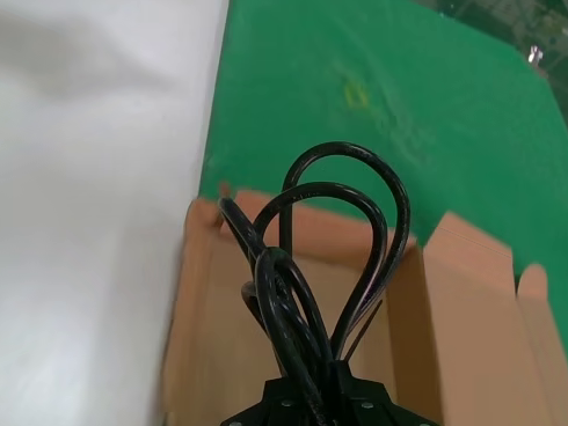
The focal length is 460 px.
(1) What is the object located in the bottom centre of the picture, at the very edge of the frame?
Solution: A black robotic gripper
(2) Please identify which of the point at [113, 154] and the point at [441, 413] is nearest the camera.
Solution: The point at [441, 413]
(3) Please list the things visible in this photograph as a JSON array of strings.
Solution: ["looped black cable", "open cardboard box", "black gripper", "green surface", "white surface"]
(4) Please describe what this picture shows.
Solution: A black gripper holds a looped black cable above an open cardboard box, with a white surface to the left and a green surface behind.
